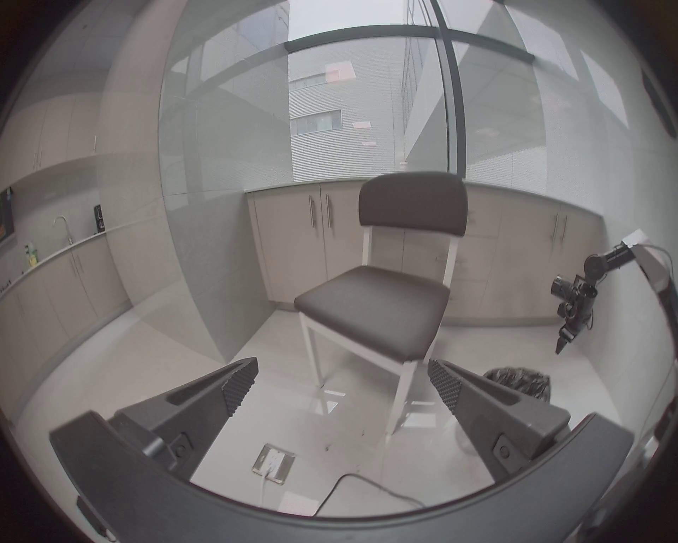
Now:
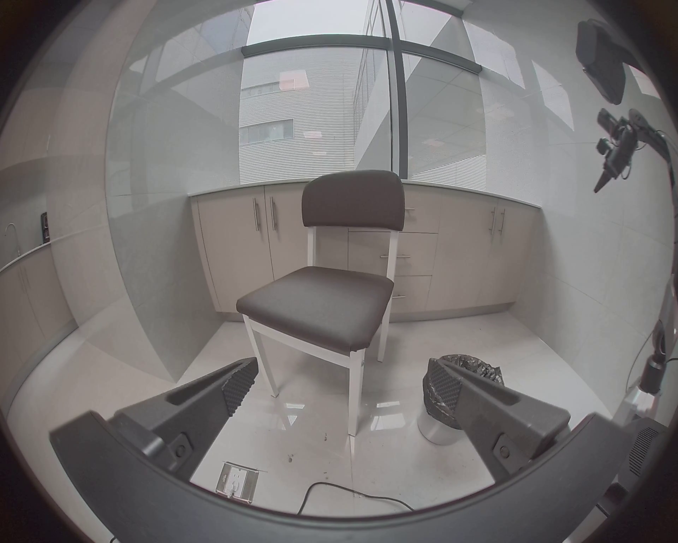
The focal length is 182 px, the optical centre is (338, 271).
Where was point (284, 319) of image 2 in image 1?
[343, 323]
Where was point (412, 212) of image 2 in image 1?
[471, 214]
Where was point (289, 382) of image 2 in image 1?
[334, 374]
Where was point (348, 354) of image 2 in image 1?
[401, 363]
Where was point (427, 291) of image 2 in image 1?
[480, 297]
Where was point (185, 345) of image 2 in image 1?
[238, 331]
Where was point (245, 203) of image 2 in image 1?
[300, 200]
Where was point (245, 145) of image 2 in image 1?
[295, 137]
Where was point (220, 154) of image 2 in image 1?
[273, 150]
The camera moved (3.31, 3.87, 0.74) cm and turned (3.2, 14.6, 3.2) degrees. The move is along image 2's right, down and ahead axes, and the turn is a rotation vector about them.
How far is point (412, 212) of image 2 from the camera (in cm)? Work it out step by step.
Same point in image 1: (471, 214)
Lens distortion: too large to triangulate
Depth ≈ 78.5 cm
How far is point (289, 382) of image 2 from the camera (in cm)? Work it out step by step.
Same point in image 1: (334, 374)
Lens distortion: too large to triangulate
Depth ≈ 68.7 cm
